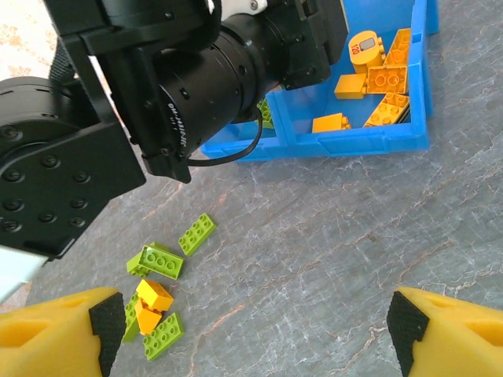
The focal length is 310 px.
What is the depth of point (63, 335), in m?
0.07
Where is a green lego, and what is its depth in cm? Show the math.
Location: (203, 227)
Edge pixels: (182, 250), (210, 219)
Apparent span = sqrt((210 - 182)^2 + (250 - 219)^2) = 42 px
True span ≈ 6.4 cm
Depth = focal length * true span / apparent span = 310 * 6.4 / 42 = 47.2 cm
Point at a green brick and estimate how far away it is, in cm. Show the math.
Location: (134, 301)
Edge pixels: (130, 340), (134, 293)
Apparent span = sqrt((134 - 130)^2 + (340 - 293)^2) = 47 px
True span ≈ 6.6 cm
Depth = focal length * true span / apparent span = 310 * 6.6 / 47 = 43.5 cm
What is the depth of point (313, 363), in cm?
30.8
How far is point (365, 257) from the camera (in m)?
0.33
